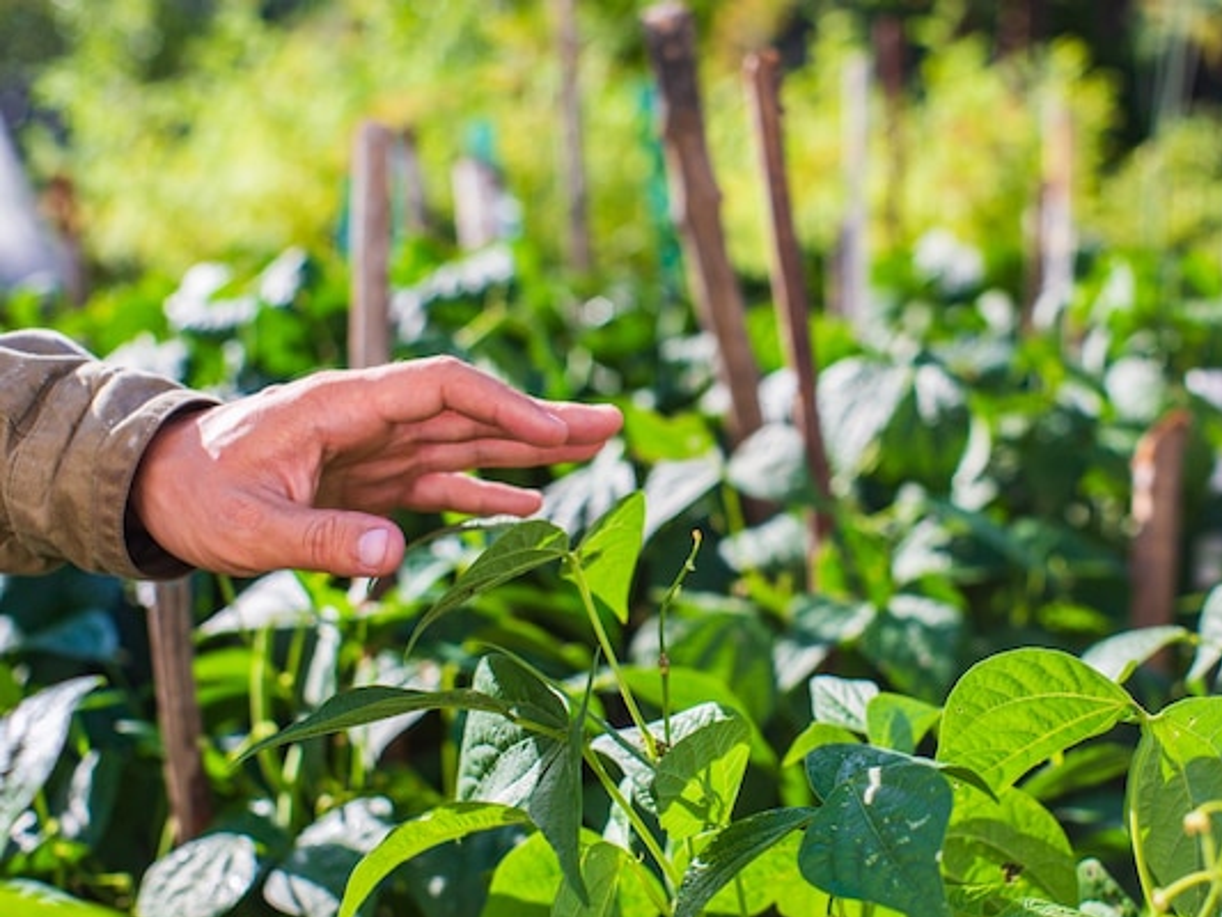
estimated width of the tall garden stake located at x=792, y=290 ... 0.03 metres
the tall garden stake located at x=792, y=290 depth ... 2.53 metres
